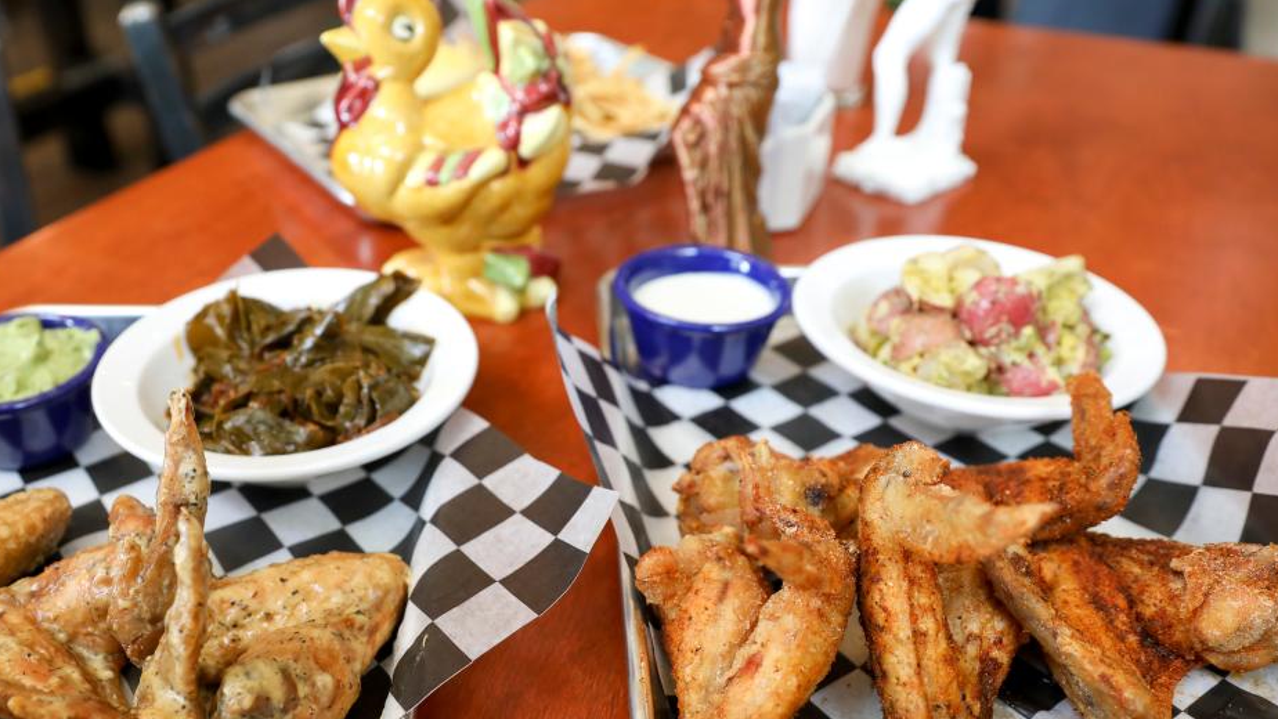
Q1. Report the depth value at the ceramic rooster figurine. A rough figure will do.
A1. ~58 centimeters

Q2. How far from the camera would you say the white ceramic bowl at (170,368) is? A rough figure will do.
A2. ~52 centimeters

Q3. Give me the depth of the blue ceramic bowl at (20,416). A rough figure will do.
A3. ~49 centimeters

